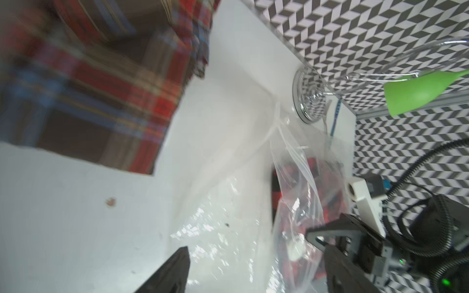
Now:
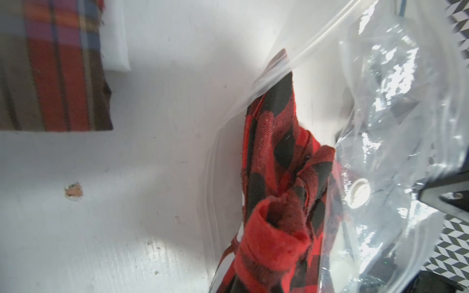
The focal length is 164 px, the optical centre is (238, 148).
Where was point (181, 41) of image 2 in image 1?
[186, 132]
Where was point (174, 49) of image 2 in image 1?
[181, 136]
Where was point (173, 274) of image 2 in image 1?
[137, 277]
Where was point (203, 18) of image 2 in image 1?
[200, 123]
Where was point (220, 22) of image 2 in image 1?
[209, 126]
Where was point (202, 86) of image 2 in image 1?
[191, 155]
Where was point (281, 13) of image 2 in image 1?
[243, 125]
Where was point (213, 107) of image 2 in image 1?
[194, 168]
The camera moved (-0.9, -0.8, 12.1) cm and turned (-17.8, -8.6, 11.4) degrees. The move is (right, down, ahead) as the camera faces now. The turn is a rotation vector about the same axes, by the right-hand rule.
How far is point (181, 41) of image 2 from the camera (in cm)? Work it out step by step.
In image 1: (186, 132)
Lens distortion: small, but non-square pixels can throw off triangulation
Depth ≈ 13.7 cm
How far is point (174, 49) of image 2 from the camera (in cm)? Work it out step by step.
In image 1: (181, 136)
Lens distortion: small, but non-square pixels can throw off triangulation
Depth ≈ 13.5 cm
